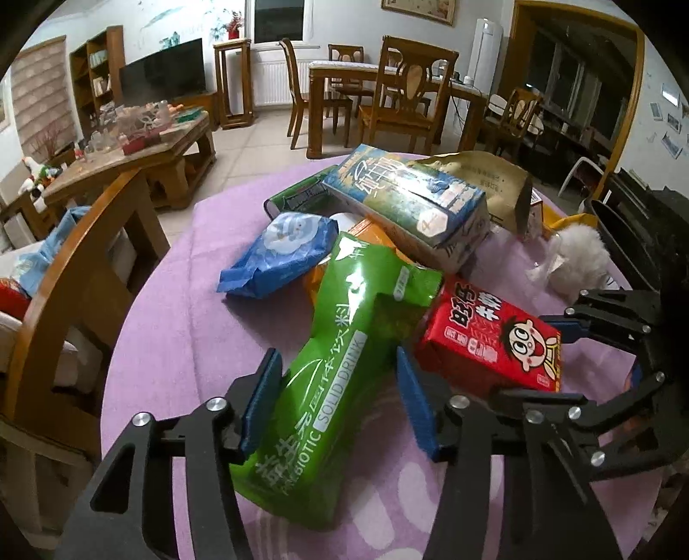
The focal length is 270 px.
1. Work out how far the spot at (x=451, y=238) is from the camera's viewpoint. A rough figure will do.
14 cm
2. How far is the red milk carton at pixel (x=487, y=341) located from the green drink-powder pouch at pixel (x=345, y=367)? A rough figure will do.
8 cm
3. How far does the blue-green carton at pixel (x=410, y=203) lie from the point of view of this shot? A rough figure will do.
16 cm
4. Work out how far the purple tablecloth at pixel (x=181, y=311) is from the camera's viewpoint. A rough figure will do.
16 cm
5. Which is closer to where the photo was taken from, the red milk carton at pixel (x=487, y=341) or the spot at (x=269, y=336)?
the red milk carton at pixel (x=487, y=341)
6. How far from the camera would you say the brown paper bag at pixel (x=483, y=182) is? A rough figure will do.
17 cm
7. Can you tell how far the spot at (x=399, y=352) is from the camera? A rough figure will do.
11 cm
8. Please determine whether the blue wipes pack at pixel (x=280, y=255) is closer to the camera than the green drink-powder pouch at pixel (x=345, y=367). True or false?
false
